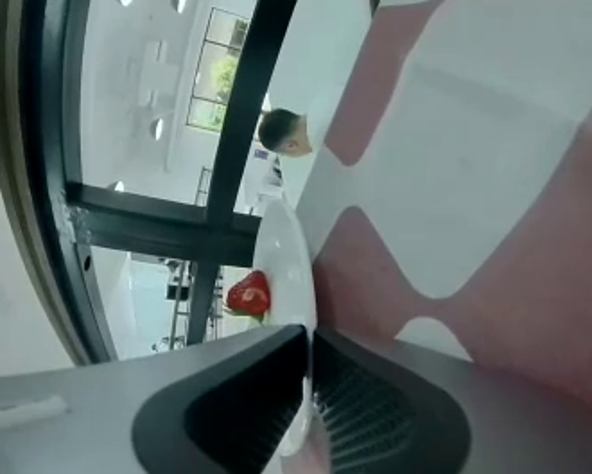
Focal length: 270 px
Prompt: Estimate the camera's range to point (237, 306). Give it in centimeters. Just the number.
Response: 19.4

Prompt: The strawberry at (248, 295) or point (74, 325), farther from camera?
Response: point (74, 325)

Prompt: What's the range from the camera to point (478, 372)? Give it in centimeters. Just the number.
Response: 6.8

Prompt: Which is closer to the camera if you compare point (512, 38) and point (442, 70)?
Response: point (512, 38)

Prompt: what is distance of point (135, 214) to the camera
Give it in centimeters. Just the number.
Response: 27.9

